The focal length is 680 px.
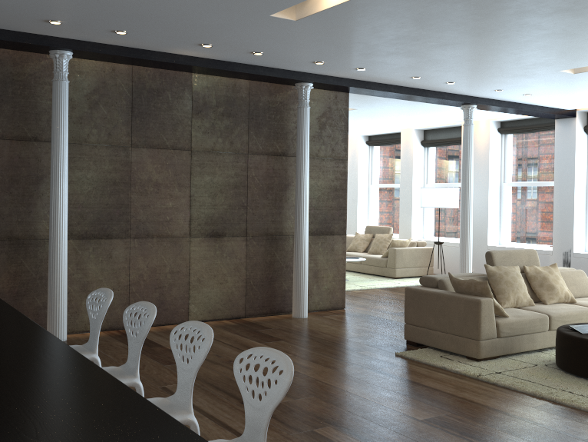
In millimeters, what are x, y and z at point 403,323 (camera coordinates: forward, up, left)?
(8204, -1224, -1313)

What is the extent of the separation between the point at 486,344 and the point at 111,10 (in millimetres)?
4384

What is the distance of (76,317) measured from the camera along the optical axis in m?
7.21

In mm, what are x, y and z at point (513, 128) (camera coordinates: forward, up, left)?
(12450, 1690, -4031)

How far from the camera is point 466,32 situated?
6.14 meters

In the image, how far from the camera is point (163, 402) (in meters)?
3.41

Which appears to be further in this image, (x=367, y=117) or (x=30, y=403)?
(x=367, y=117)

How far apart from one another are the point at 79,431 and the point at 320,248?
6.91m

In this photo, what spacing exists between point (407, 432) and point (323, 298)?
467cm

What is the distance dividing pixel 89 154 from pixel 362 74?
335 cm

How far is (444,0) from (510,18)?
2.62ft

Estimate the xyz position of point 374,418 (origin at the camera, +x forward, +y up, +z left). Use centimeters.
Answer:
(459, -132, -54)

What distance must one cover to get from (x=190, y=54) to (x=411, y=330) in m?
3.72

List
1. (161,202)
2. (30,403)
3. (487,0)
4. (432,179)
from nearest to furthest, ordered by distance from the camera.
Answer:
(30,403), (487,0), (161,202), (432,179)

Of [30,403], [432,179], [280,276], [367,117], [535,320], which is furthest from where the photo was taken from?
[432,179]

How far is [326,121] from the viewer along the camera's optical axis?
8.91m

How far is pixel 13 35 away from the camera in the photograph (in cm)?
636

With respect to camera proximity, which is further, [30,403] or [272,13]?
[272,13]

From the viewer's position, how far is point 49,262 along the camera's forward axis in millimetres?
6813

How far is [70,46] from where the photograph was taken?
6.65 meters

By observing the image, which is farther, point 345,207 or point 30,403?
point 345,207

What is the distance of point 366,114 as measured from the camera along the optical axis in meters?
12.1

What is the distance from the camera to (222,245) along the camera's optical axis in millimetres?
8139
